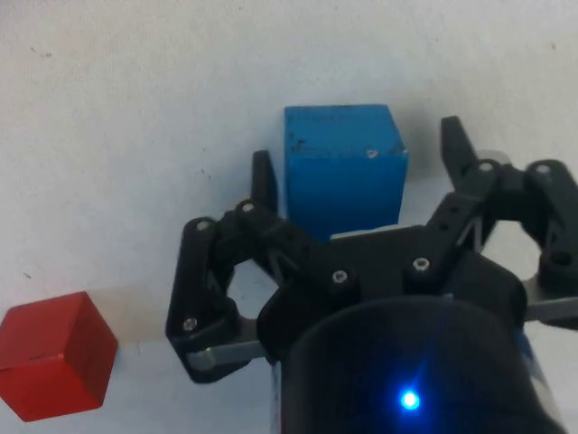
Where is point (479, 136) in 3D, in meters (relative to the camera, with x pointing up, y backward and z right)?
(0.046, -0.280, 0.095)

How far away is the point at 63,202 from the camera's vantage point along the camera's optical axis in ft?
0.950

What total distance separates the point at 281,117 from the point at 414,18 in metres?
0.074

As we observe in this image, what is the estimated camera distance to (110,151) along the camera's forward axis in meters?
0.273

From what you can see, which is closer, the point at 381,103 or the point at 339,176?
the point at 339,176

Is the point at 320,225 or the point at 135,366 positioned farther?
the point at 135,366

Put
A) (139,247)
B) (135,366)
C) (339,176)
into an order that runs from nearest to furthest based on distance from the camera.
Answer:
(339,176) → (139,247) → (135,366)

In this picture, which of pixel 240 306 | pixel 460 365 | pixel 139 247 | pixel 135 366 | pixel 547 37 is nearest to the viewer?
pixel 460 365

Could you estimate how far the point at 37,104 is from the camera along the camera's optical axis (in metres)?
0.256

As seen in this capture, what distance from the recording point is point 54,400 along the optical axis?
31.2 centimetres

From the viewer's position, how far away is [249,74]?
253 mm

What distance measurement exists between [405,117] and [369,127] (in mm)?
35

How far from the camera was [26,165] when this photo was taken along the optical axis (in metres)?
0.275

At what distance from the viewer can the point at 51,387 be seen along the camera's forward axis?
30.4 centimetres

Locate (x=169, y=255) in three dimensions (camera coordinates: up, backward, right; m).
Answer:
(-0.016, -0.315, -0.070)

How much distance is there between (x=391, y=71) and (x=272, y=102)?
0.188 feet

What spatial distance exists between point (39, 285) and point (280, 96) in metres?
0.183

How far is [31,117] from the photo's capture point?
26.0 centimetres

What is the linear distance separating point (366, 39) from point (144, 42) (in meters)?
0.098

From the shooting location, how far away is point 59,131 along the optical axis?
0.265m

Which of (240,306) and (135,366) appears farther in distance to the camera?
(135,366)

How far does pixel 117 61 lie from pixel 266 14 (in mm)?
69

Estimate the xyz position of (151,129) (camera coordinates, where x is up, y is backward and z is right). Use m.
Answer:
(0.047, -0.266, -0.067)
